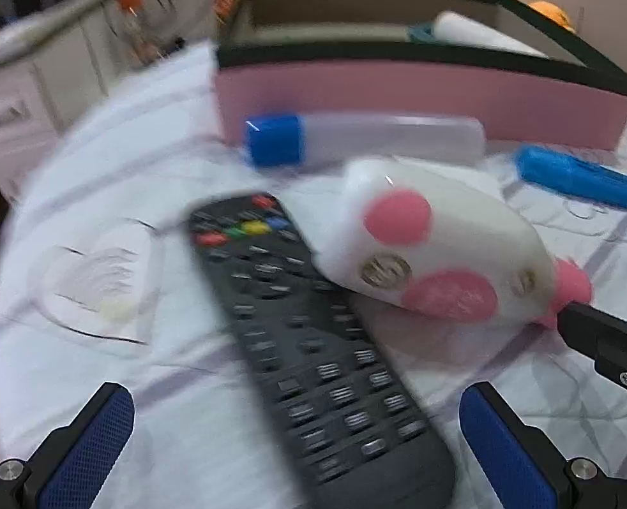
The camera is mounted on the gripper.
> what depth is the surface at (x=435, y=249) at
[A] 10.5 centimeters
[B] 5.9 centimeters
[A]
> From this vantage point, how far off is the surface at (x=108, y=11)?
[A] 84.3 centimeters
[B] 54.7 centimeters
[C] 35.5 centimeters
[A]
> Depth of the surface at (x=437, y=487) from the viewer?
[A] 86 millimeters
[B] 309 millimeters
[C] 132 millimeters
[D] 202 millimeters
[A]
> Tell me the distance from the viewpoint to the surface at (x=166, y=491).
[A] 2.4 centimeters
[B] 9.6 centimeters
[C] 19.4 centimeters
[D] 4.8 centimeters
[B]
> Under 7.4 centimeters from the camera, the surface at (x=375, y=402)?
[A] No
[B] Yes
[A]
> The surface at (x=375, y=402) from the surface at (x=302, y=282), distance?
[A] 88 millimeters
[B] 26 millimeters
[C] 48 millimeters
[C]
